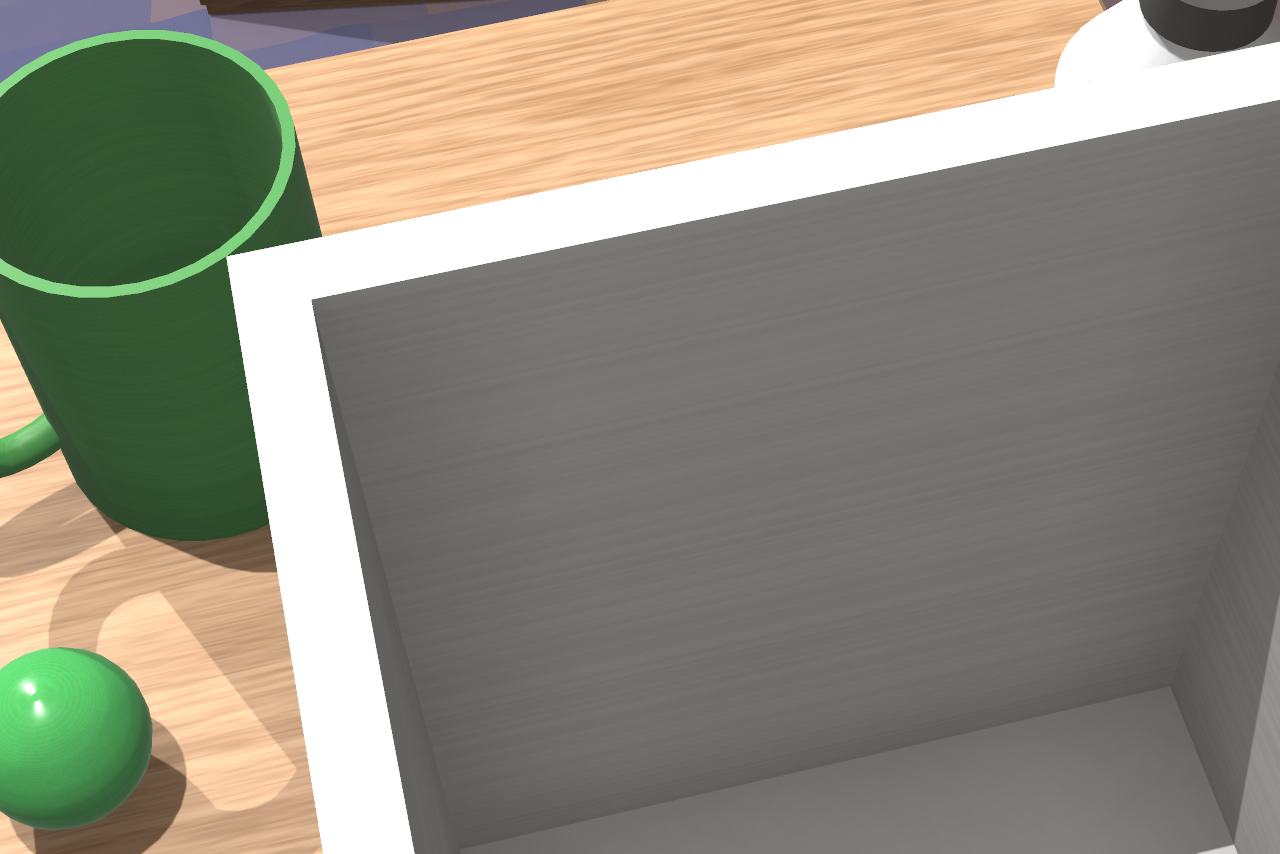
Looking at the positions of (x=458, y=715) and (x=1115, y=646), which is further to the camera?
(x=1115, y=646)

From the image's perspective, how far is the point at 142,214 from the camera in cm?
59.7

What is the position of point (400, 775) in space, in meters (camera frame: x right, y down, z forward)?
(-0.033, 0.048, 0.312)

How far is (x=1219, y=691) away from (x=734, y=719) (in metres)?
0.11

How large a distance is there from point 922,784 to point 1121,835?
0.05 meters

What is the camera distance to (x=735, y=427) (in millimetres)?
414

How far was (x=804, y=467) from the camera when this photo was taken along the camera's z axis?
431mm

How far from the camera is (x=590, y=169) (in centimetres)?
65.4

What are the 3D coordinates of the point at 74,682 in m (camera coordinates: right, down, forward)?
(-0.130, 0.059, 0.523)

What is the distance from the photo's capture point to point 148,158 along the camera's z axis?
1.905 feet

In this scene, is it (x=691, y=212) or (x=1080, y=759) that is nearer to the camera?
(x=691, y=212)

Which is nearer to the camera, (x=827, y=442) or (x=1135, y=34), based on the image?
(x=827, y=442)

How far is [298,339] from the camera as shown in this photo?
0.35 m

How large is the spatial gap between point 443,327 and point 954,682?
0.20m

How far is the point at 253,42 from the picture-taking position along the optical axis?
6.386 ft

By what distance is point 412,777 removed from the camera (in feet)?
1.15

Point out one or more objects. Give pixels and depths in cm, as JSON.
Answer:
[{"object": "ball", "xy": [69, 738], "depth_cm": 51.7}]

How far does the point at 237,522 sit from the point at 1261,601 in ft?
0.85
